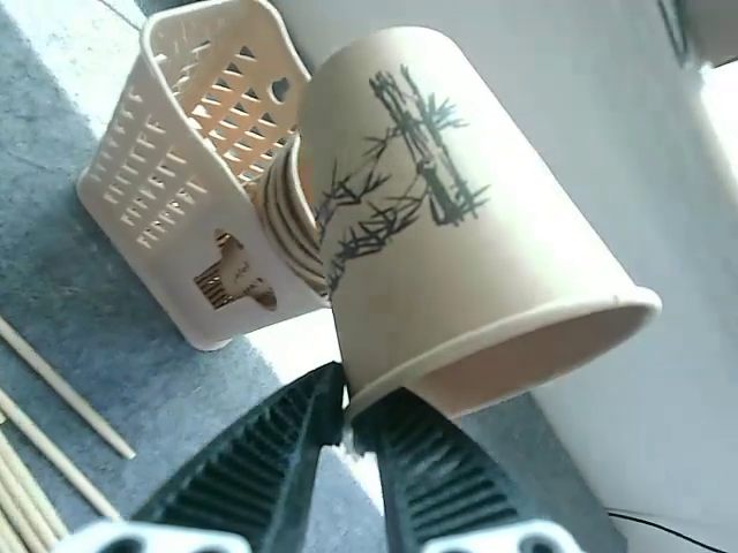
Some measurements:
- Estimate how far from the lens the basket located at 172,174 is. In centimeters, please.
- Around 24.7 cm
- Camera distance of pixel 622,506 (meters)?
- Around 0.578 m
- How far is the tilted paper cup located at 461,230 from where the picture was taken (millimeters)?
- Around 103 mm
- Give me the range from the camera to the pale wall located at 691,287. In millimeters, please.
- Around 384 mm
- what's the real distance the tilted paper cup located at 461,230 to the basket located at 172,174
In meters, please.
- Around 0.189 m
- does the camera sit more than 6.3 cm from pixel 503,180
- Yep
